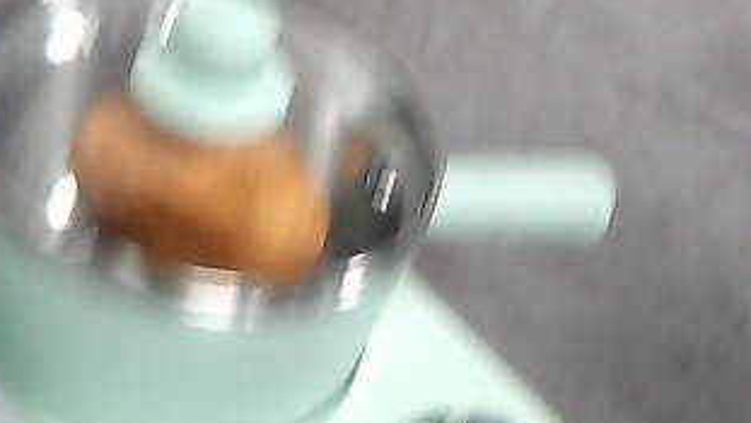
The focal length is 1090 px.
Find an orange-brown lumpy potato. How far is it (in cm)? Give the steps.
Pixel: (199, 192)
Opposite edges: (70, 165), (327, 229)
Span in the image = √((327 - 70)² + (229 - 165)²) = 265 px
Actual span ≈ 9.1 cm
Distance = focal length · actual span / span in the image = 1090 · 9.1 / 265 = 37.4 cm
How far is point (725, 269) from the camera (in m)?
0.576
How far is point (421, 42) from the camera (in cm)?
65.3
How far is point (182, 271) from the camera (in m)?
0.360
